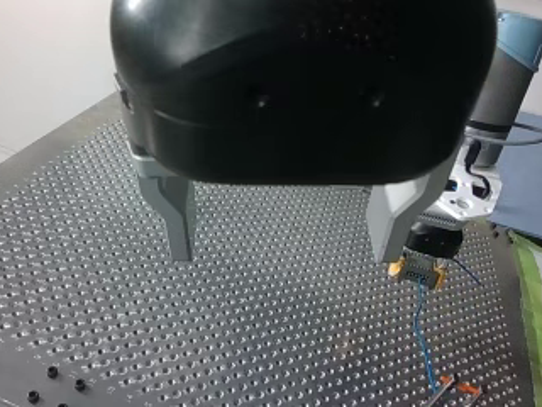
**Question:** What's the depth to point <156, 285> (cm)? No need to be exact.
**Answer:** 62cm

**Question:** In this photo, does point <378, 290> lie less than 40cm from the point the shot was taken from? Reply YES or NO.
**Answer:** NO

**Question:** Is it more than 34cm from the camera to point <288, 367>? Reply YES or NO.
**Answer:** YES

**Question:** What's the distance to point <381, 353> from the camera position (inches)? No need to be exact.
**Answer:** 26in

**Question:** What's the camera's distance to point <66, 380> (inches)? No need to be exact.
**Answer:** 19in

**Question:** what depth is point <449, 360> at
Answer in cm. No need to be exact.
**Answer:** 68cm

